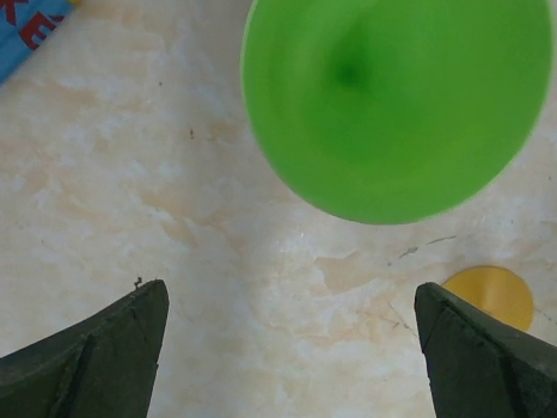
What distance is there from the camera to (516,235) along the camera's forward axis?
0.997ft

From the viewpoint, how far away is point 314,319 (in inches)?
12.87

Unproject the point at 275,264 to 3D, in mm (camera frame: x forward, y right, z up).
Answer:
(317, -2, -38)

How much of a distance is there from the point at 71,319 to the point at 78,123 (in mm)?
141

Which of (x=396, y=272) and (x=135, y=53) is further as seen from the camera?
(x=396, y=272)

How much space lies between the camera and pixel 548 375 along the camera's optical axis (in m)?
0.074

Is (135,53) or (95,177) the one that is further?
(95,177)

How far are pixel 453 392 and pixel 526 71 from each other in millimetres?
90

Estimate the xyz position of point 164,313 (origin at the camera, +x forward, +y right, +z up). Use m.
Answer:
(0.150, -0.037, -0.034)

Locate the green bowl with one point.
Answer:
(397,79)

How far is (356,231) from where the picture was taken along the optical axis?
308 mm

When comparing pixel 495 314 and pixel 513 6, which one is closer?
pixel 513 6

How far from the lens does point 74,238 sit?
0.318 metres

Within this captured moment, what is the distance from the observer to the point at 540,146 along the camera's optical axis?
28.8 cm

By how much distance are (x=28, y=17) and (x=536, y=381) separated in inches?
11.64

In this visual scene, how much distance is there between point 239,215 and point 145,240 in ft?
0.220

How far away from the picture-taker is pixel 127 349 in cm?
11.4

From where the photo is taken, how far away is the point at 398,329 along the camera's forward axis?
0.326 metres
